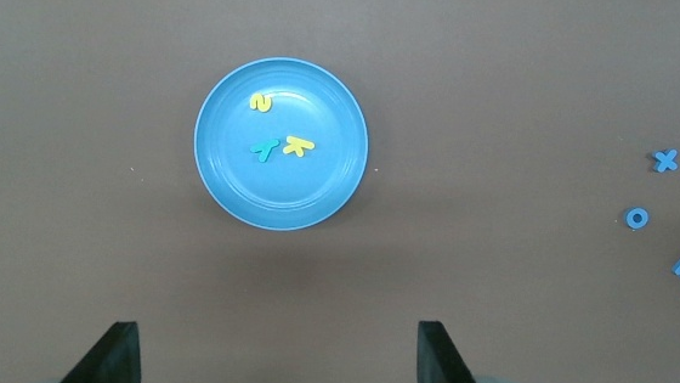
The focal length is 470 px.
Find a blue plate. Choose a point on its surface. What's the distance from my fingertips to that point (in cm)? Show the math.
Where the fingertips would meet: pixel (280, 331), depth ≈ 16.4 cm
Blue plate: pixel (279, 127), depth ≈ 55.0 cm
Forward = object depth − fingertip depth = 55.0 − 16.4 = 38.6 cm
Right of the fingertips ≈ -2.5 cm
Down from the fingertips ≈ -9.3 cm
Straight-line distance = √(forward² + right² + down²) = √(38.6² + (-2.5)² + (-9.3)²) = 39.8 cm
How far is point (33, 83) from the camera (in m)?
0.558
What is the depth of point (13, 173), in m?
0.572
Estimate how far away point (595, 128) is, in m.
0.546
